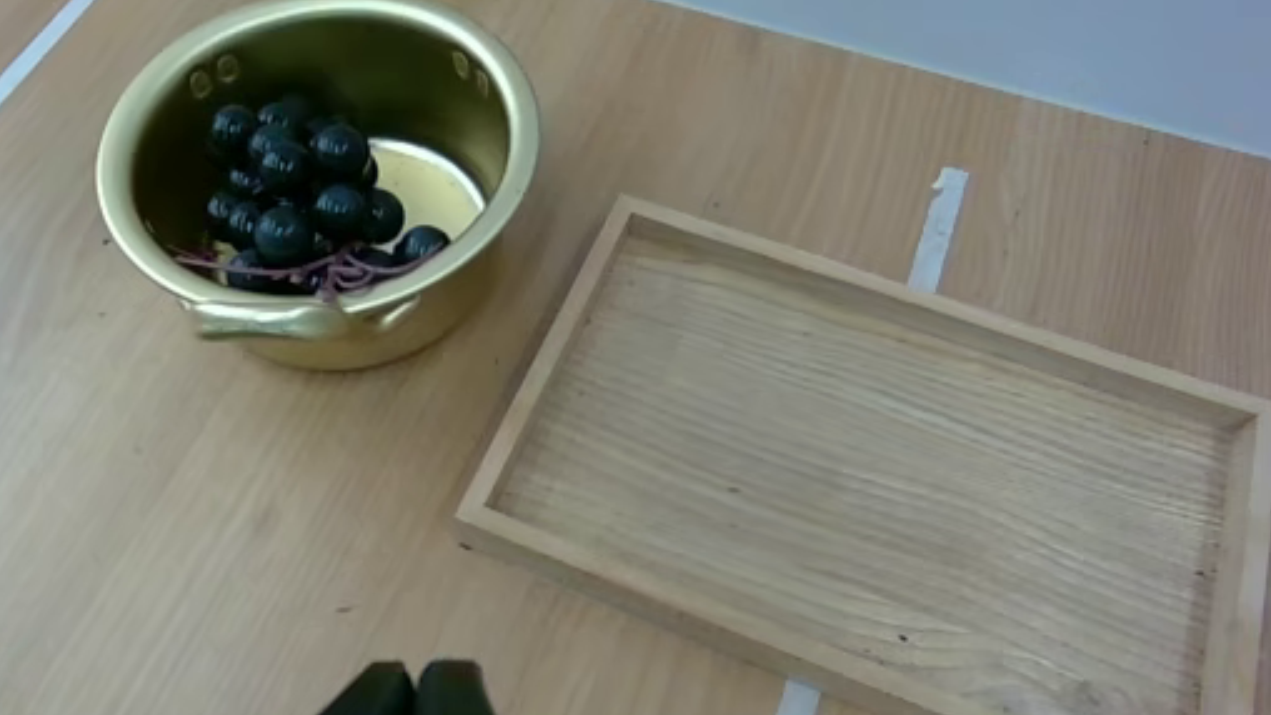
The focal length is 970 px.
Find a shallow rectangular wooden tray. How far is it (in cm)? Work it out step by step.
Position in the image: (874, 461)
Opposite edges: (544, 342), (1262, 635)
Apparent size = √((1262 - 544)² + (635 - 342)²) = 775 px
True size ≈ 26.3 cm
Depth = focal length · true size / apparent size = 970 · 26.3 / 775 = 32.9 cm
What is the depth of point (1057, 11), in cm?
41.8
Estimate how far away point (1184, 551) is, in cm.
34.3
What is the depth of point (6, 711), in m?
0.34
